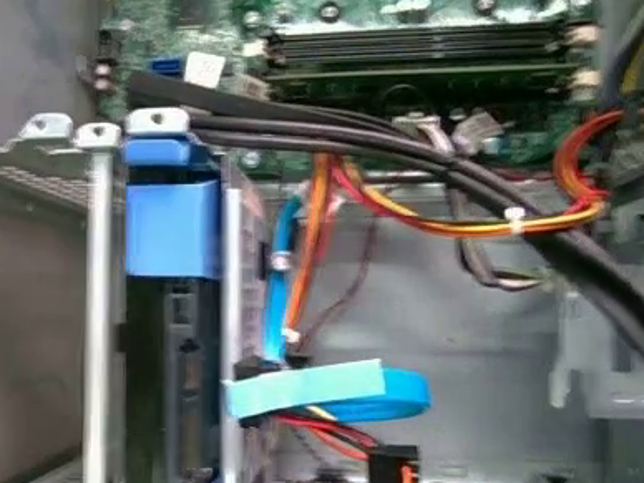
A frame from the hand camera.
<question>If I drew a straight line from the disk seen at <171, 357> to pixel <452, 261>, how long would it be?</question>
<answer>186 mm</answer>
<question>how far away is the disk seen at <171, 357> from the camera in this shot</question>
<answer>183 mm</answer>
<question>Please compute the straight-line distance between pixel <173, 404> and pixel <331, 15>.</question>
<answer>222 mm</answer>
<question>how far away is pixel <623, 437> from the camera in this shot</question>
<answer>292 mm</answer>
<question>the depth at pixel <53, 30>?</question>
<answer>292 mm</answer>
<question>How far away does pixel <452, 261> sit from the point where this was shot?</question>
<answer>334 mm</answer>
<question>what is distance of pixel <173, 404> to the camera</question>
<answer>181 mm</answer>
